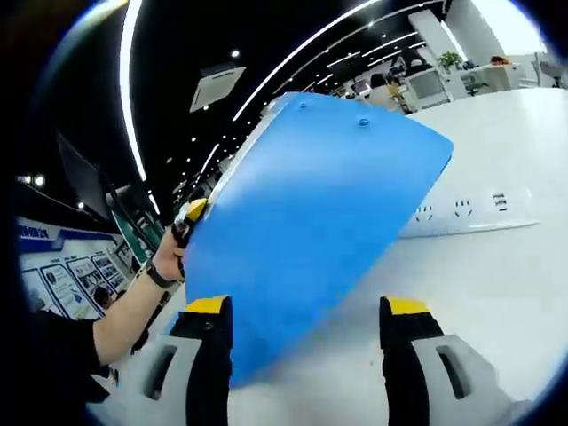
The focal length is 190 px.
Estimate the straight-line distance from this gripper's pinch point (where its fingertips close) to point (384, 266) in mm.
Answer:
71

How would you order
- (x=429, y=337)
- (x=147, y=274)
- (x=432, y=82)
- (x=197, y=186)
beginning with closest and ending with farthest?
(x=429, y=337), (x=147, y=274), (x=432, y=82), (x=197, y=186)

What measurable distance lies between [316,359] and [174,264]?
1.018ft

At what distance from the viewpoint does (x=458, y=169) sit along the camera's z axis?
0.589ft

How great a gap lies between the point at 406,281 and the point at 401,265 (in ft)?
0.063

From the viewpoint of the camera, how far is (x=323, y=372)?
0.341 ft

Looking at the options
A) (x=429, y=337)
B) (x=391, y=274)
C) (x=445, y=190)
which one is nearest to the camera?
(x=429, y=337)

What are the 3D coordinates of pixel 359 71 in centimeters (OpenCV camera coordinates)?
(93.2, -237.1, 231.0)

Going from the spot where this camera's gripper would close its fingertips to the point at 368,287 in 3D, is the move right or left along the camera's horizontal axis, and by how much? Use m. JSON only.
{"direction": "right", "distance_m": 0.046}

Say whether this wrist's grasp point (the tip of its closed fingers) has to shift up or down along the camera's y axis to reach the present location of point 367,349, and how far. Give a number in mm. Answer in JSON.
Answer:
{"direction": "down", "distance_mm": 40}

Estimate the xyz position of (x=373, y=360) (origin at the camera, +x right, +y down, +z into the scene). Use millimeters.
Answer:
(48, 99, 93)

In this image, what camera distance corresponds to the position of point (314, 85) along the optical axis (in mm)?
2851

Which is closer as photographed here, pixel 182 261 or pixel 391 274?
pixel 391 274

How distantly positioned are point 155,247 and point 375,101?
274.1 cm

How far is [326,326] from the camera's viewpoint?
0.463 feet

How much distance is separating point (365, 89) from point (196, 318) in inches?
136.44

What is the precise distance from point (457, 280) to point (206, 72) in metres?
3.496

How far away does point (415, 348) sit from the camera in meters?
0.050

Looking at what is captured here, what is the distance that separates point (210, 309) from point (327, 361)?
0.313 ft

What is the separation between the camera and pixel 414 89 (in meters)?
1.467

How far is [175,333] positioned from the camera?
6.0 centimetres

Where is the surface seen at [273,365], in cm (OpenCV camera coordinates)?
(-2.7, 13.8, 13.0)

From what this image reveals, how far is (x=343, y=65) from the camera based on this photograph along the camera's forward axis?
87.84 inches

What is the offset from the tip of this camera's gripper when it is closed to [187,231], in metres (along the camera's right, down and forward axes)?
(-0.210, -0.028, 0.150)

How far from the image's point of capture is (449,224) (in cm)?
13.9

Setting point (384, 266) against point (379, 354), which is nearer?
point (379, 354)

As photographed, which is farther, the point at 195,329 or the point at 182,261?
the point at 182,261
